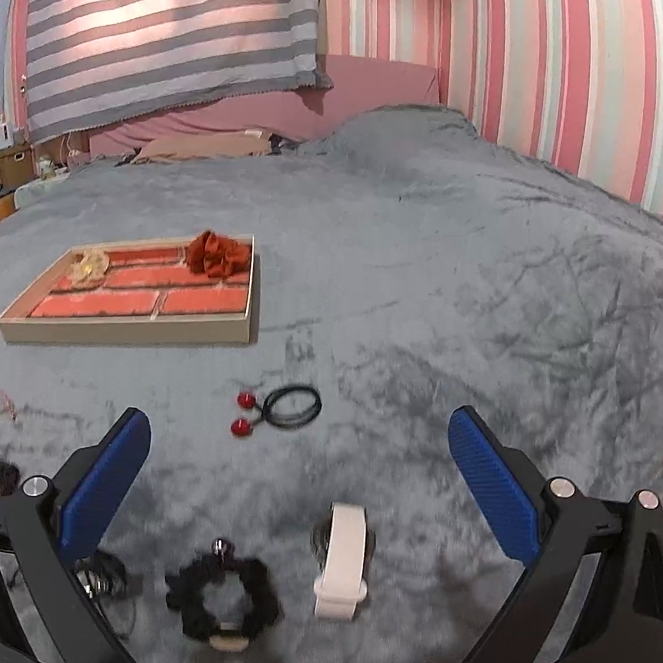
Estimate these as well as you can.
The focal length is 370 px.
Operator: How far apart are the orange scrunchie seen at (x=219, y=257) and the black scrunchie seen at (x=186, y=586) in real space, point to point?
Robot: The distance is about 423 mm.
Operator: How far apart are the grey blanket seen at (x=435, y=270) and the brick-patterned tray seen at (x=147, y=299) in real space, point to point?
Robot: The distance is about 411 mm.
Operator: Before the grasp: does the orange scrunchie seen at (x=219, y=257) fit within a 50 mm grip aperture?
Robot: no
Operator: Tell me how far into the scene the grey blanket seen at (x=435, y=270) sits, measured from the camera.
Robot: It's roughly 511 mm from the lens.
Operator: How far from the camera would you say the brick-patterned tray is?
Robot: Its depth is about 460 mm.
